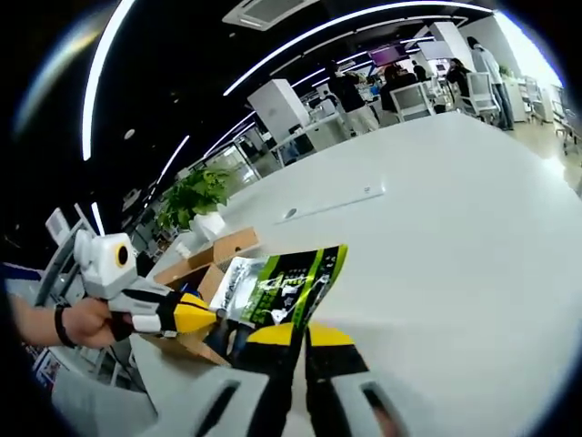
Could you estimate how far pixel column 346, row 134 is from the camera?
Roughly 115.2 in.
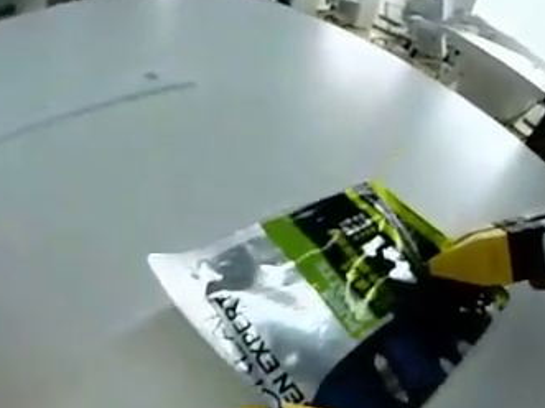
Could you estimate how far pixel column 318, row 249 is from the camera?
Roughly 6.6 in.
